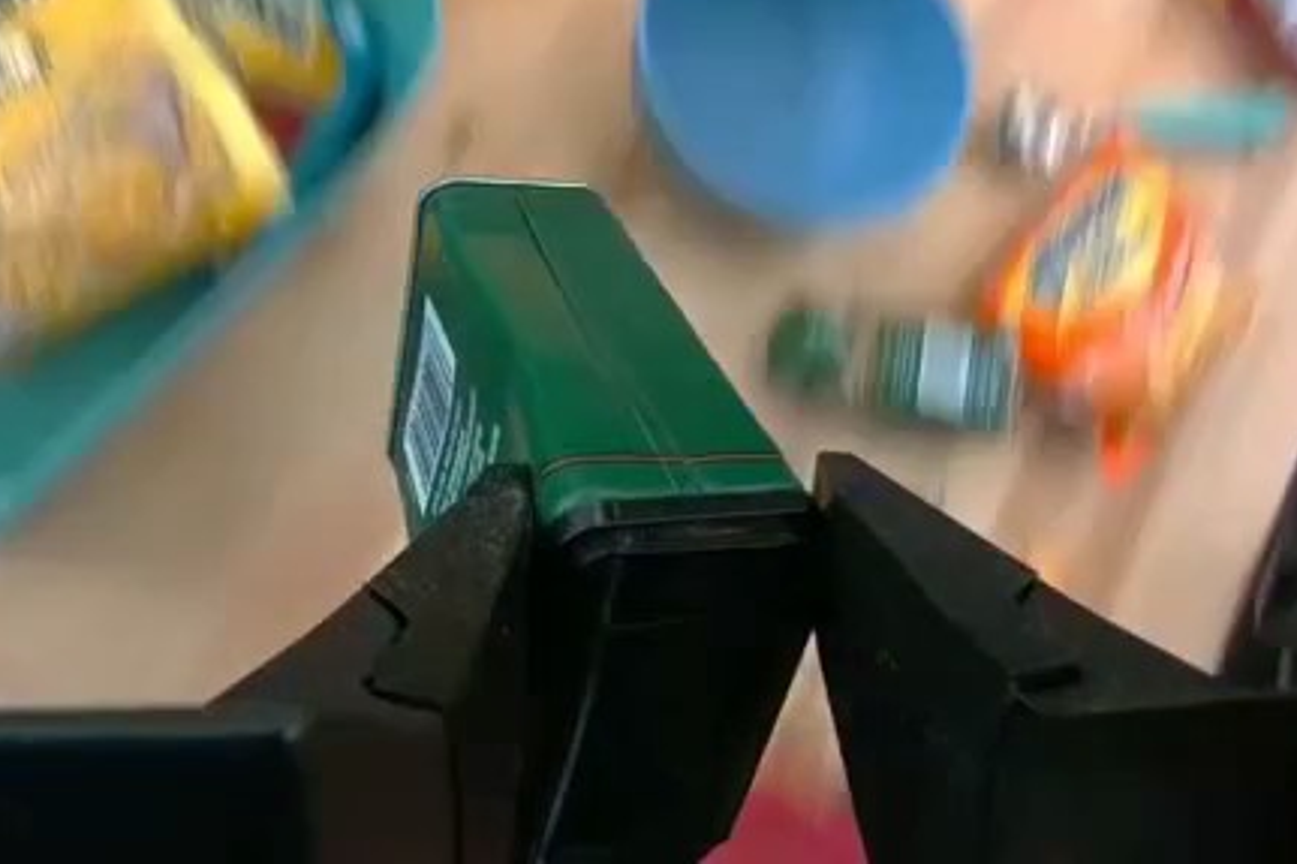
To set a sponge in the same half of the image as the yellow snack packet at (37, 97), should the robot put it in the left or right half?
Left
A cursor meant for the yellow snack packet at (37, 97) was placed on the orange ramen packet at (1114, 293) by mistake. Which direction, as seen in this photo, corrects it: left or right?
Left
